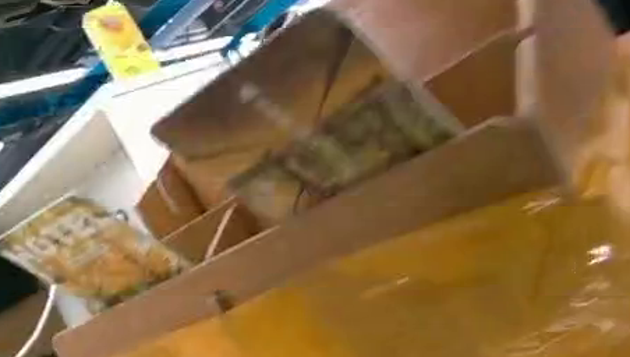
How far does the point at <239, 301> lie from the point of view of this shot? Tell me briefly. Looks like 15.7 cm.
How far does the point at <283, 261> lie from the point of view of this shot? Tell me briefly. Looks like 14.5 cm.
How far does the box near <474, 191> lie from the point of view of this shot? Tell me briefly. Looks like 11.9 cm.
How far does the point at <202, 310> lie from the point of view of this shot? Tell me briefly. Looks like 16.5 cm.
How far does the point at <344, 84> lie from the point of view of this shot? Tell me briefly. Looks like 11.3 cm.
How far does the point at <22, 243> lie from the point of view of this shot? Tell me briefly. Looks like 16.4 cm.
